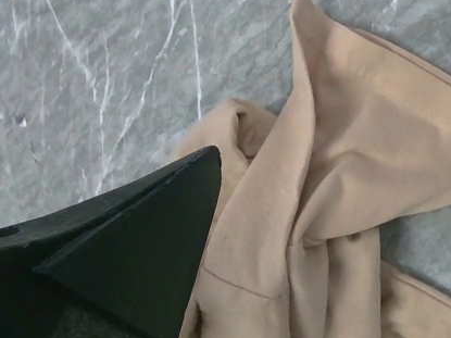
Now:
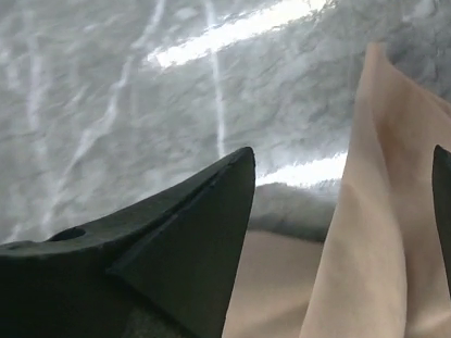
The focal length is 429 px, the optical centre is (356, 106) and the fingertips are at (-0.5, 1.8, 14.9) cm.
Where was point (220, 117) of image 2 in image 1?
[198, 87]
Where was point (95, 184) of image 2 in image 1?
[128, 154]
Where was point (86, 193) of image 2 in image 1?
[122, 162]
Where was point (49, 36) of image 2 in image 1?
[115, 65]
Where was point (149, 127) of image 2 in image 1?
[161, 105]
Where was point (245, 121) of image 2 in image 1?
[211, 85]
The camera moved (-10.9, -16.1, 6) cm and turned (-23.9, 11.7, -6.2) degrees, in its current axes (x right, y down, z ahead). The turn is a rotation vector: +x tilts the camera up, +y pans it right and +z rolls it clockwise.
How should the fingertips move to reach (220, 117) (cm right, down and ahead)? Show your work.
Match in image 1: (198, 87)
Lens distortion: small
With the camera's turn undone = (198, 87) rotated by (23.9, -11.7, 6.2) degrees = (72, -150)
Shift in y = -150 - 117 = -267 px
Pixels from centre = -150 - 106 = -256 px
Depth = (focal length × move down - pixels from centre × move ahead) / shift = (429 × (-16.1) - (-256) × 6) / (-267) = (-6906.9 - (-1536)) / (-267) = -5370.9 / (-267) = 20.1 cm
Right of the camera = (x - centre x) × depth / focal length = (220 - 356) × 20.1 / 429 = -6.4 cm
Down from the camera = (y - centre y) × depth / focal length = (117 - 106) × 20.1 / 429 = 0.5 cm
Offset = (right, down, depth) - fingertips = (-6.4, 0.5, 20.1) - (-0.5, 1.8, 14.9) = (-5.9, -1.3, 5.2) cm
Between the fingers? no
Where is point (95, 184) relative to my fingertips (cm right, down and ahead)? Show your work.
Match in image 1: (128, 154)
Lens distortion: small
With the camera's turn undone = (128, 154) rotated by (23.9, -11.7, 6.2) degrees = (-14, -74)
Shift in y = -74 - 184 = -258 px
Pixels from centre = -74 - 106 = -180 px
Depth = (focal length × move down - pixels from centre × move ahead) / shift = (429 × (-16.1) - (-180) × 6) / (-258) = (-6906.9 - (-1080)) / (-258) = -5826.9 / (-258) = 22.6 cm
Right of the camera ≈ -13.9 cm
Down from the camera ≈ 4.1 cm
Offset = (right, down, depth) - fingertips = (-13.9, 4.1, 22.6) - (-0.5, 1.8, 14.9) = (-13.4, 2.3, 7.7) cm
Between the fingers? no
